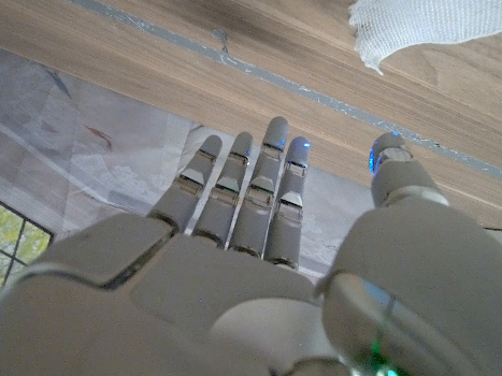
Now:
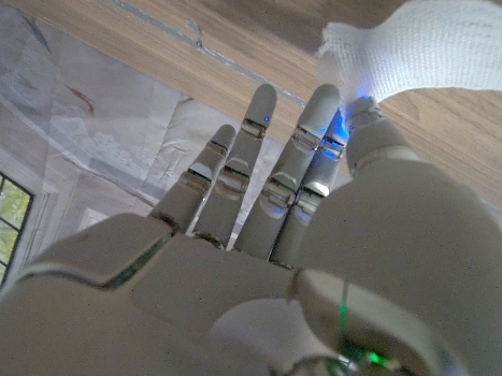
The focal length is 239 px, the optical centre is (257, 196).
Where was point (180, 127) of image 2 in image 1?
[193, 153]
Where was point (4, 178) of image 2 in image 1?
[25, 220]
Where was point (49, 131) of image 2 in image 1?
[70, 170]
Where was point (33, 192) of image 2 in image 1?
[54, 231]
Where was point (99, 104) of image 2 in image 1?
[116, 139]
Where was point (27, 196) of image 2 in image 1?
[47, 235]
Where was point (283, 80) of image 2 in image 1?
[301, 73]
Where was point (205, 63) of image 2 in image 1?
[224, 77]
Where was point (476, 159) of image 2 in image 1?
[495, 117]
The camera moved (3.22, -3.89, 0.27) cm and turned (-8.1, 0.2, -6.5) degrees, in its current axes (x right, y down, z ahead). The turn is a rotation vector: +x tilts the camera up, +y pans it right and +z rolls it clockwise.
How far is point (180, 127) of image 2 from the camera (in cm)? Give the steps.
In image 1: (193, 153)
Lens distortion: small, but non-square pixels can throw off triangulation
Depth: about 46.4 cm
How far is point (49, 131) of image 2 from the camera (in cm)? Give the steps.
In image 1: (70, 170)
Lens distortion: small, but non-square pixels can throw off triangulation
Depth: about 42.2 cm
